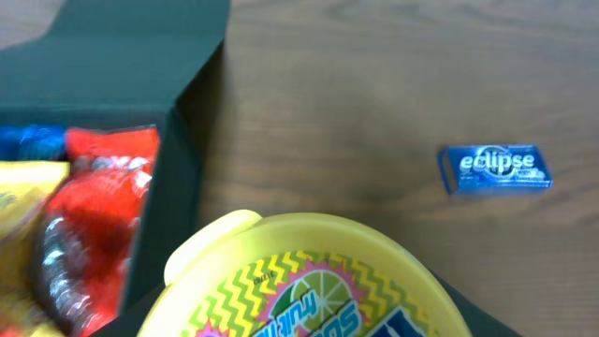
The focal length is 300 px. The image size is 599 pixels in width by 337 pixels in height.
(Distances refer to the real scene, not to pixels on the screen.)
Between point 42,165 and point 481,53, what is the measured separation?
0.407 metres

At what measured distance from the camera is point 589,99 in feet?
1.001

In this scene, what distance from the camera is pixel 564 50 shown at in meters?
0.339

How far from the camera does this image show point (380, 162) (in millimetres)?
268

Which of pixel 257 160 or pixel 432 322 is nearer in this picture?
pixel 432 322

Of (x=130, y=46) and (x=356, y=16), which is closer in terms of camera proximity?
(x=130, y=46)

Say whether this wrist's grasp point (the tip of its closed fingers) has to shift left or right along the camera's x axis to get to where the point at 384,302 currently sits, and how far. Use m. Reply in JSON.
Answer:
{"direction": "right", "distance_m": 0.018}

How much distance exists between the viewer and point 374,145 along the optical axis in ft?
0.905

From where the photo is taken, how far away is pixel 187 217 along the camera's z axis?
0.739 ft

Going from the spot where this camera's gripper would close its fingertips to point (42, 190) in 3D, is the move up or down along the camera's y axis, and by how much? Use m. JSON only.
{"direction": "up", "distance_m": 0.022}

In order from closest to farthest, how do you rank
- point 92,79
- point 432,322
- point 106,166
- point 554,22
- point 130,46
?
point 432,322 → point 106,166 → point 92,79 → point 130,46 → point 554,22

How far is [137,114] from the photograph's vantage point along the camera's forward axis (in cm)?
19.4

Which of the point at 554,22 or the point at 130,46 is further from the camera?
the point at 554,22

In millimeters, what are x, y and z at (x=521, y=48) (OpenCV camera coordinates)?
(255, -135, 340)

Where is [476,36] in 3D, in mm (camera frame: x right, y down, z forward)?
(208, -151, 348)

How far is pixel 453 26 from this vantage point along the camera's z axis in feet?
1.170

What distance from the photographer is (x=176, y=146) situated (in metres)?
0.205

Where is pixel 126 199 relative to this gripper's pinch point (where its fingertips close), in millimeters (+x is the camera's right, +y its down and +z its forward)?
(-108, -14, 98)

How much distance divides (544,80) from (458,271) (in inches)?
9.42

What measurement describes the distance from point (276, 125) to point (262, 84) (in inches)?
2.11

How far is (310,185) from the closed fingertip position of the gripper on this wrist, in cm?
16.3

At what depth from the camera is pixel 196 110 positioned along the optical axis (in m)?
0.292

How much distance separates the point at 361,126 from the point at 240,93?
0.408 feet

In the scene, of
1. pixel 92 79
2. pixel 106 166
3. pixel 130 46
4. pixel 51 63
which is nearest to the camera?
pixel 106 166

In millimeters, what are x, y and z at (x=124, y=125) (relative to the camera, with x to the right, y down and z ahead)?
(-114, -27, 200)

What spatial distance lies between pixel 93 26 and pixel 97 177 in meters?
0.253
